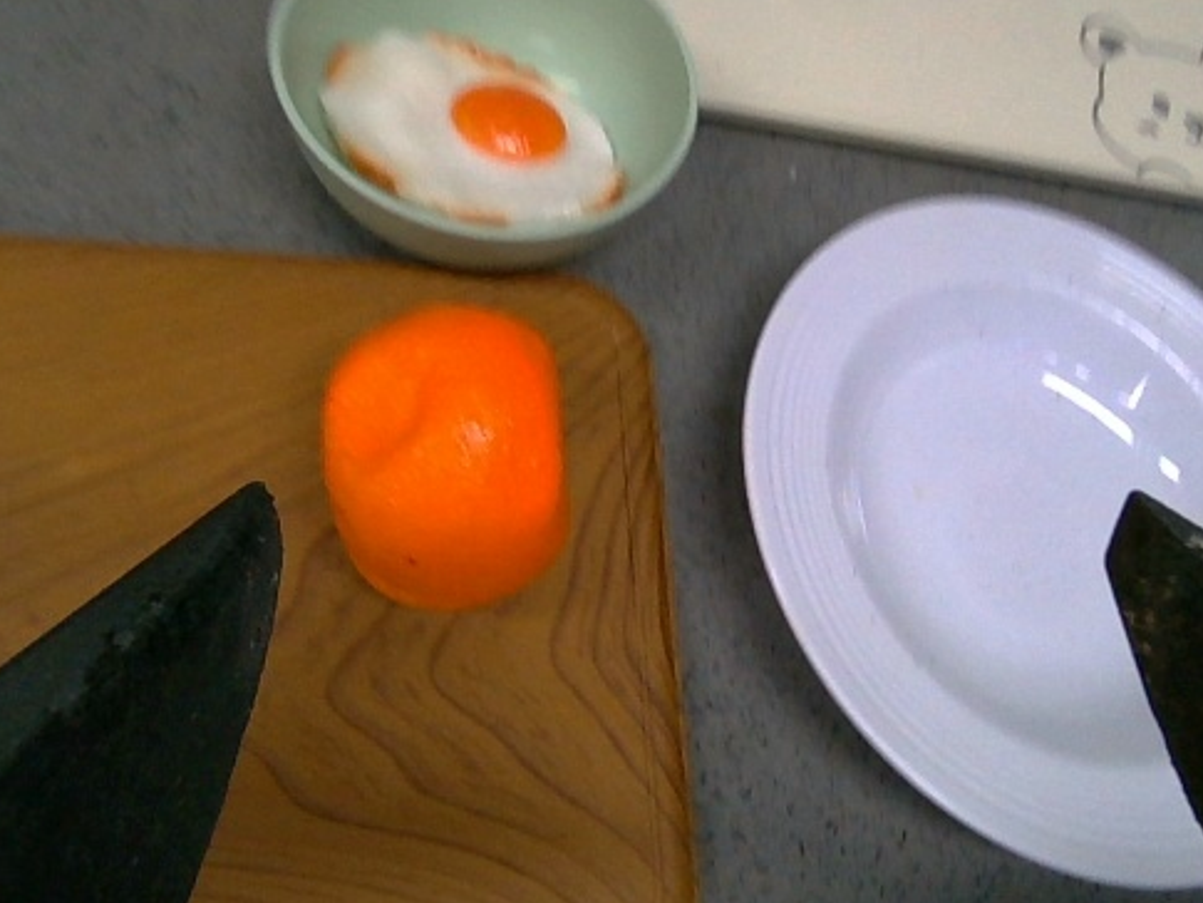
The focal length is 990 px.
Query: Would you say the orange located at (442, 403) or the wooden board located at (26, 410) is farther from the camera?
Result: The wooden board, I'd say.
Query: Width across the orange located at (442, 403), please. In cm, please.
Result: About 5.4 centimeters across.
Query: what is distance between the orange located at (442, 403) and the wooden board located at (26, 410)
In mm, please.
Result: Around 126 millimeters.
